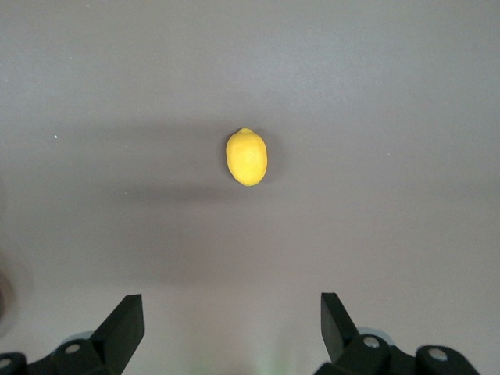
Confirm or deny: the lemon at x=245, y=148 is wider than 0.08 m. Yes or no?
No
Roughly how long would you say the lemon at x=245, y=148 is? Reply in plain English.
In real life, the lemon at x=245, y=148 is about 0.088 m long.
